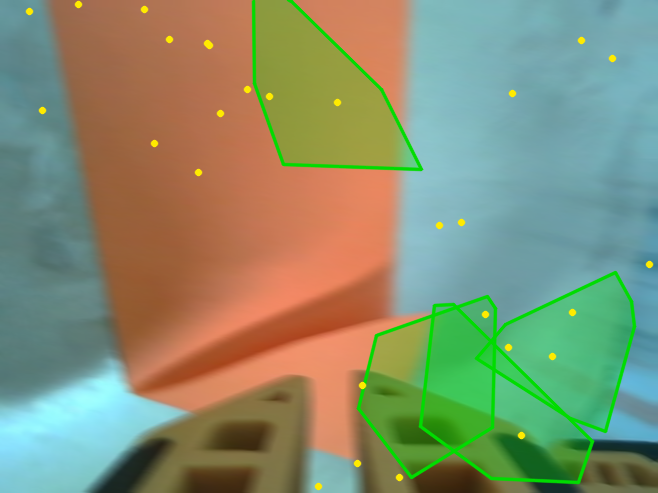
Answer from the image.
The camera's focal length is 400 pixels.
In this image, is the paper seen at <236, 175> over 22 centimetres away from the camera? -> no
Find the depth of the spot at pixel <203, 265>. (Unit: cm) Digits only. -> 10.5
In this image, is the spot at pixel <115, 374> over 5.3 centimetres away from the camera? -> yes
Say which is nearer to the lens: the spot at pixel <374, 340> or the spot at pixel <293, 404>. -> spot at pixel <293, 404>
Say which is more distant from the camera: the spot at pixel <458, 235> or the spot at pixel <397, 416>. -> spot at pixel <458, 235>
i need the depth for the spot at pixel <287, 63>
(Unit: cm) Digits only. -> 10.6
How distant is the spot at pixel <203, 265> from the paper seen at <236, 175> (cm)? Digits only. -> 2.5
